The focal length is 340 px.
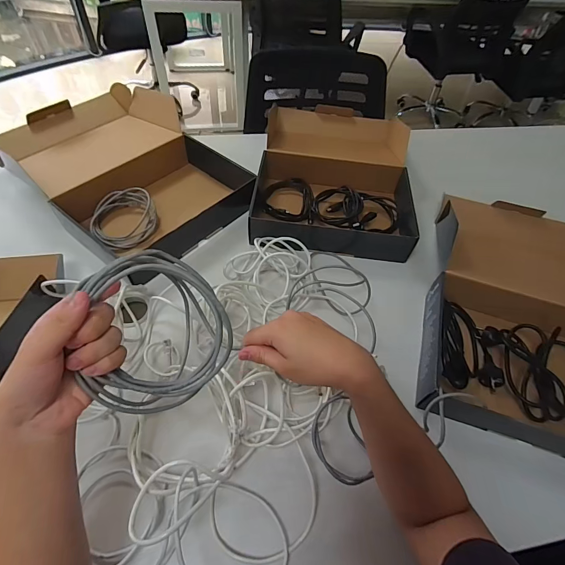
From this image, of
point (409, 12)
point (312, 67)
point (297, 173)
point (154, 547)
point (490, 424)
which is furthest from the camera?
point (409, 12)

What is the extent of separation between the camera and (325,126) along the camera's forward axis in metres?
0.977

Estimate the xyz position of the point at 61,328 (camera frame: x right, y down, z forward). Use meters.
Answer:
(-0.173, 0.036, 0.270)

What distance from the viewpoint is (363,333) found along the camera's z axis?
60.4 cm

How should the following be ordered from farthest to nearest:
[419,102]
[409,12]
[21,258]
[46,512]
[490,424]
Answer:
1. [419,102]
2. [409,12]
3. [21,258]
4. [490,424]
5. [46,512]

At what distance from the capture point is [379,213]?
0.787 meters

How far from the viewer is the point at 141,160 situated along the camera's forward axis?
76.6 cm

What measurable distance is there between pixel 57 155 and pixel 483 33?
2.581 metres

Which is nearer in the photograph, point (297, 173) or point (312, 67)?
point (297, 173)

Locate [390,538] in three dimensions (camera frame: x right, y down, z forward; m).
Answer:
(0.137, 0.323, 0.425)

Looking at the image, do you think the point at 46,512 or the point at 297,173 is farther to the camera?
the point at 297,173

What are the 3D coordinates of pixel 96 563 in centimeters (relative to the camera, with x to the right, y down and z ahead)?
(-21.7, 32.9, 39.8)

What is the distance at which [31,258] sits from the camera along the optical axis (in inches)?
23.80

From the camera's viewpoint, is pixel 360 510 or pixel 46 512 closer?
pixel 46 512

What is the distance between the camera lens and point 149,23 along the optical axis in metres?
1.785

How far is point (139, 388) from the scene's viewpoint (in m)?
0.315

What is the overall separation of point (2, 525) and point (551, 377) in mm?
712

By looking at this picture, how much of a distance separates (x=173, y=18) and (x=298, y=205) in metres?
2.030

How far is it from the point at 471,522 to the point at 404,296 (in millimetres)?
443

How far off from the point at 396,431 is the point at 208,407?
0.961ft

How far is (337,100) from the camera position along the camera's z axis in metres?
1.052

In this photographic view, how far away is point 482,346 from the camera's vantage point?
0.603 m

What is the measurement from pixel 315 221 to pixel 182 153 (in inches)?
14.78
